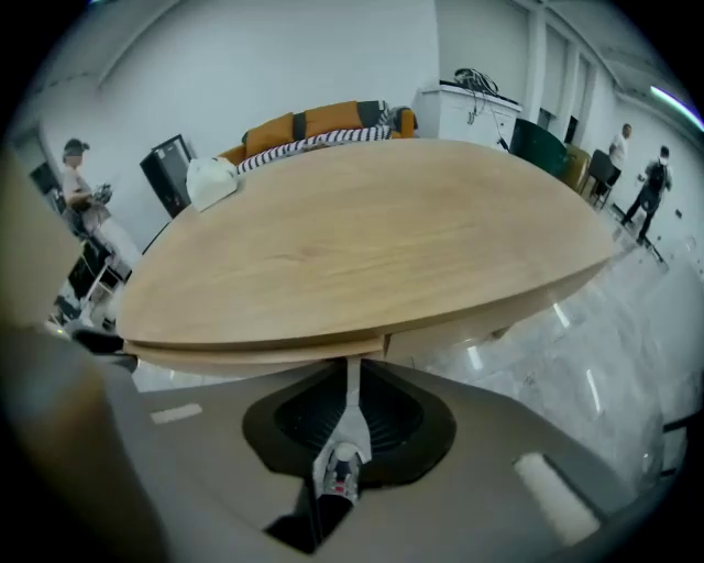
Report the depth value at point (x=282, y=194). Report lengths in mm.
210
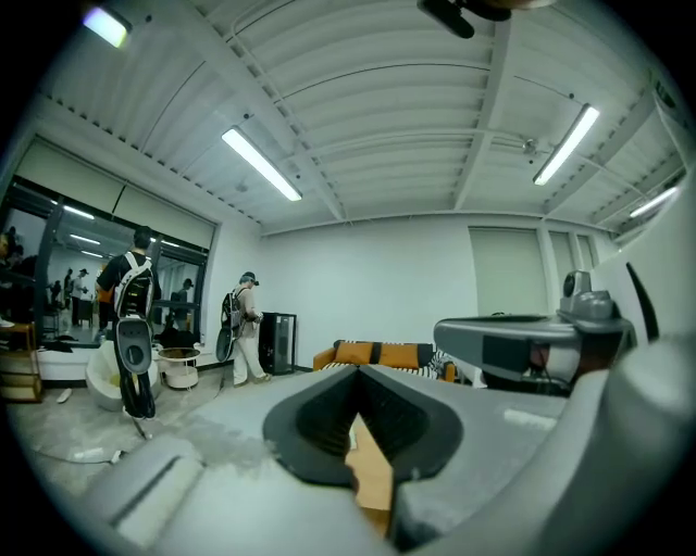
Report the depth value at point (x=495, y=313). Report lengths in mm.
2066
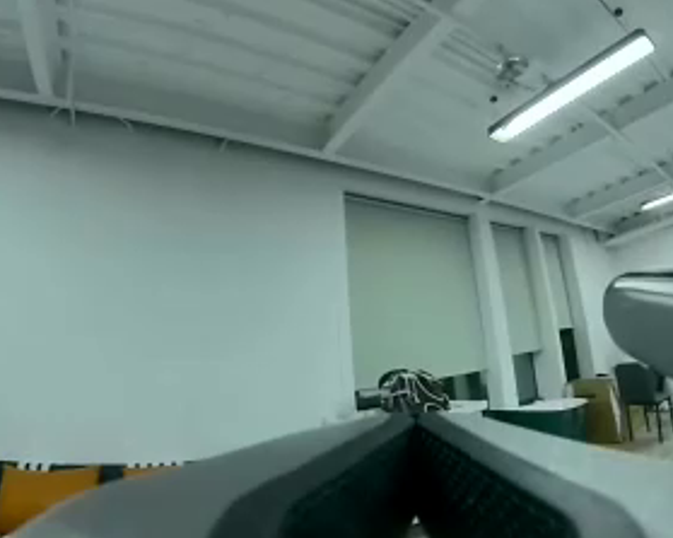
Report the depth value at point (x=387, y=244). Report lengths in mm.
3048
